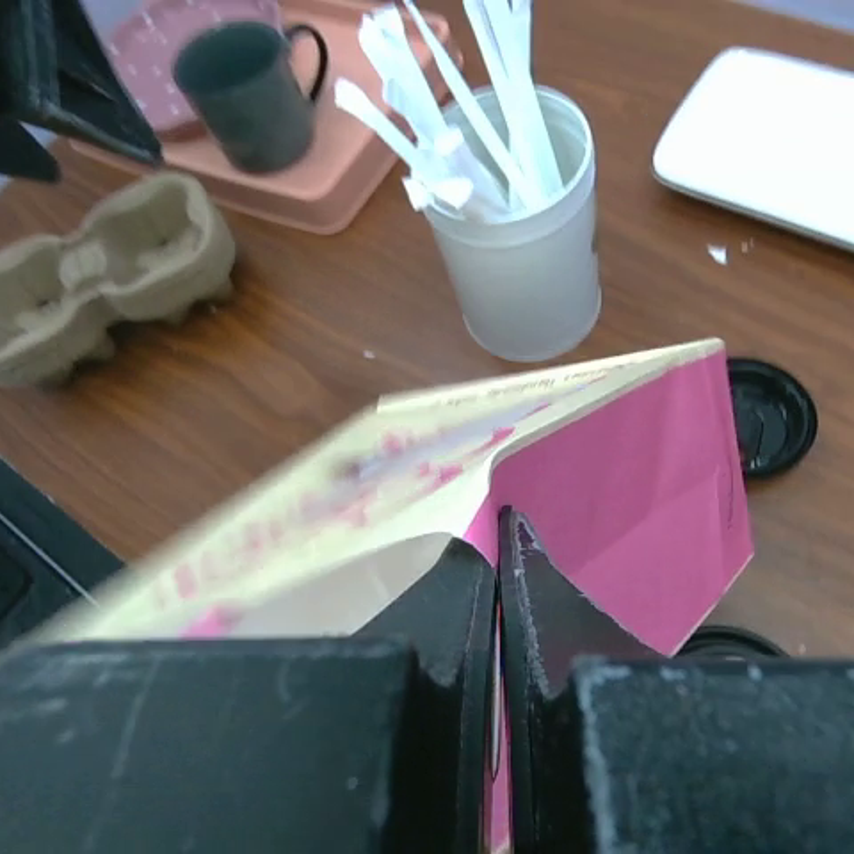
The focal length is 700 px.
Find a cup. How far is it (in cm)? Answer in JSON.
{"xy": [523, 271], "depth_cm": 42.2}
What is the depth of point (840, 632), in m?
0.416
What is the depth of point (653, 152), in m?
0.581
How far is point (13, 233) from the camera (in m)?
0.654
